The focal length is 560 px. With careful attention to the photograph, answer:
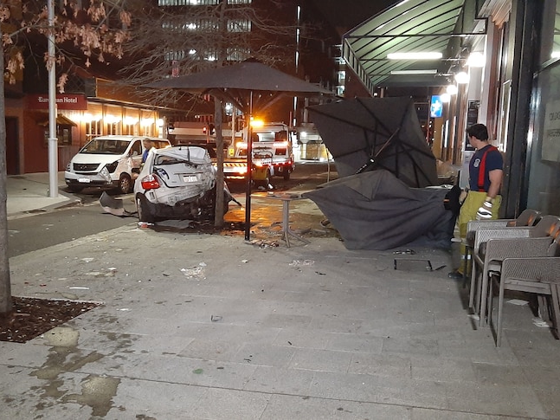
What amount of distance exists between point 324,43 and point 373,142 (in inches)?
2503

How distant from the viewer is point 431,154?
10.3 m

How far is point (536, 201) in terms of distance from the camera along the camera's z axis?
7721mm

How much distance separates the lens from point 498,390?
4.11 meters

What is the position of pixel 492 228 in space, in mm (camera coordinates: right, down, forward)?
(2346, 200, 6336)

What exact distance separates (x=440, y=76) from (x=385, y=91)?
7.85m

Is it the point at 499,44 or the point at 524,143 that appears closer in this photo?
the point at 524,143

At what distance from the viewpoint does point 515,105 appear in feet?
26.5

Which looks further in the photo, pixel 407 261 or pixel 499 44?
pixel 499 44

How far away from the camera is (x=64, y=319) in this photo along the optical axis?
5634 mm

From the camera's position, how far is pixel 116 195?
62.2 feet

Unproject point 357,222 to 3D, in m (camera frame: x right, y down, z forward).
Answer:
(1.22, 0.19, 9.07)

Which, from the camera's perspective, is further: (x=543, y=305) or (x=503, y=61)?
(x=503, y=61)

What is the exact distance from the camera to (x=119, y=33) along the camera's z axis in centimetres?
629

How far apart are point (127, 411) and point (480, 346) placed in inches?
119

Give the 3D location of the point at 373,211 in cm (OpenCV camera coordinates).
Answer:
(148, 3, 902)

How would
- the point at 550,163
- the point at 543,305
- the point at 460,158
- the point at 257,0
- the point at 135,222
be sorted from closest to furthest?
the point at 543,305
the point at 550,163
the point at 135,222
the point at 460,158
the point at 257,0

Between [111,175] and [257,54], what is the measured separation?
6340 mm

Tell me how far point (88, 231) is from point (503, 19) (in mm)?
9267

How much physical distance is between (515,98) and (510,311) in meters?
3.46

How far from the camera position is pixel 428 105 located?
28.9m

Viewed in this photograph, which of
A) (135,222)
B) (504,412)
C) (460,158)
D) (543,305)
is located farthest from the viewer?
(460,158)

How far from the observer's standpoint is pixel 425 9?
13.4 meters
